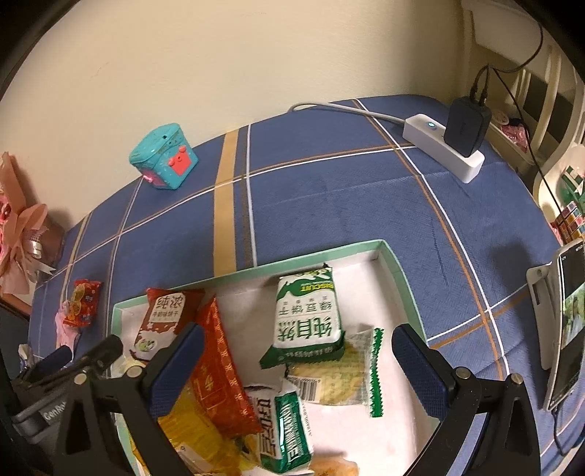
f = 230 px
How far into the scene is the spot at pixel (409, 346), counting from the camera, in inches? Approximately 3.3 inches.
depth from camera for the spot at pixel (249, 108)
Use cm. Approximately 32.3 centimeters.
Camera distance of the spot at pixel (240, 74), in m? Approximately 0.265 meters.
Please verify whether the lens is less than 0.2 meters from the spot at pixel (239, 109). No.
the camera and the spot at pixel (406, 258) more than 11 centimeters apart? Yes.
